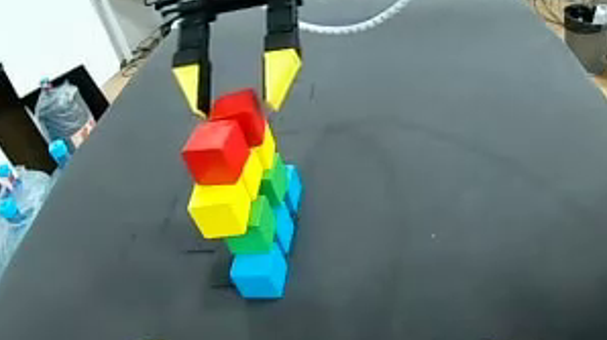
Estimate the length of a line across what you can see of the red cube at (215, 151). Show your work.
True span: about 4.0 cm
Edges: (215, 121), (215, 184)
Span in the image = 184 - 121 = 63 px
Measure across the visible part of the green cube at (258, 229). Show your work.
True span: about 3.7 cm
Edges: (242, 254), (272, 210)
Span in the image = sqrt((272 - 242)^2 + (254 - 210)^2) = 53 px
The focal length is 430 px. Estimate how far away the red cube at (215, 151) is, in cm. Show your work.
Distance from the camera = focal length * true span / span in the image = 430 * 4.0 / 63 = 27.3 cm
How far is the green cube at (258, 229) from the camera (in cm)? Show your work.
Distance from the camera = focal length * true span / span in the image = 430 * 3.7 / 53 = 30.0 cm
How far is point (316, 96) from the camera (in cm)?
50.1
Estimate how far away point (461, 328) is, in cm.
26.0
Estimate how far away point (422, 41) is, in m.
0.555
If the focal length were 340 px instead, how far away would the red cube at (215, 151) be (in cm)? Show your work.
Distance from the camera = focal length * true span / span in the image = 340 * 4.0 / 63 = 21.6 cm
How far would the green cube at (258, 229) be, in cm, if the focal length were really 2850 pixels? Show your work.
Distance from the camera = focal length * true span / span in the image = 2850 * 3.7 / 53 = 199.0 cm
